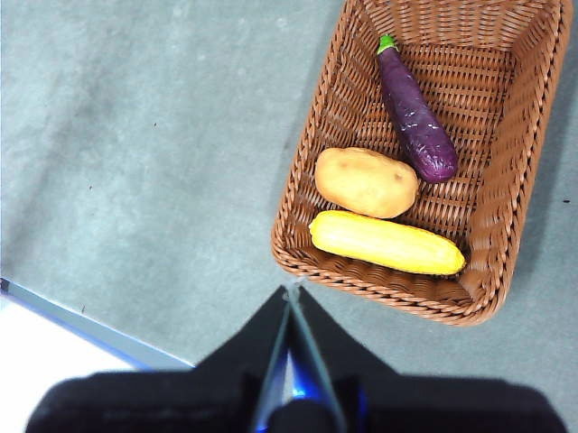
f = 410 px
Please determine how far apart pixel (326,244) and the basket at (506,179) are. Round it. 6 inches
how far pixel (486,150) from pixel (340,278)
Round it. 7 inches
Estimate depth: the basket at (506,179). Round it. 13 inches
